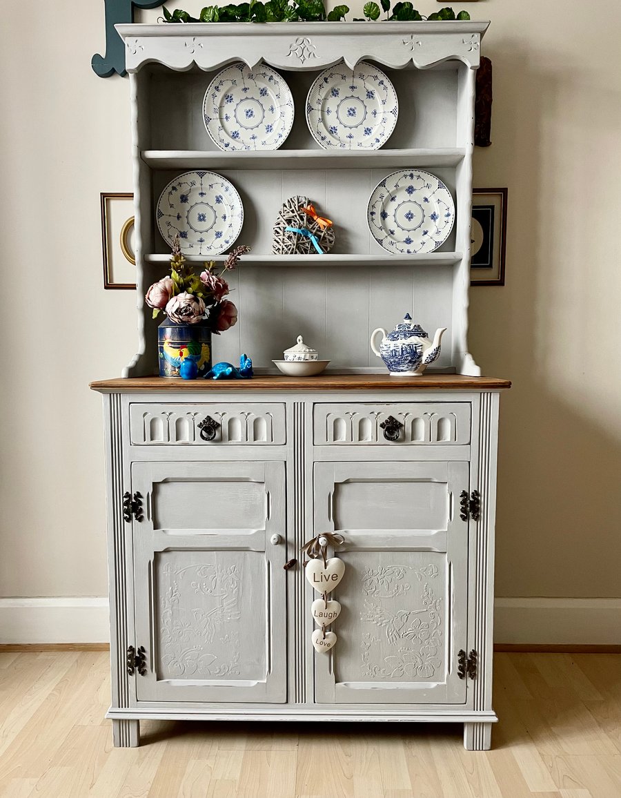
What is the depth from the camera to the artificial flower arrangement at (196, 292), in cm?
187.1
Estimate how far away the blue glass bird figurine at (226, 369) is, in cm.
181.7
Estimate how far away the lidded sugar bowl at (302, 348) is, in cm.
191.6
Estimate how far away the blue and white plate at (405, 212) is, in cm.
209.8
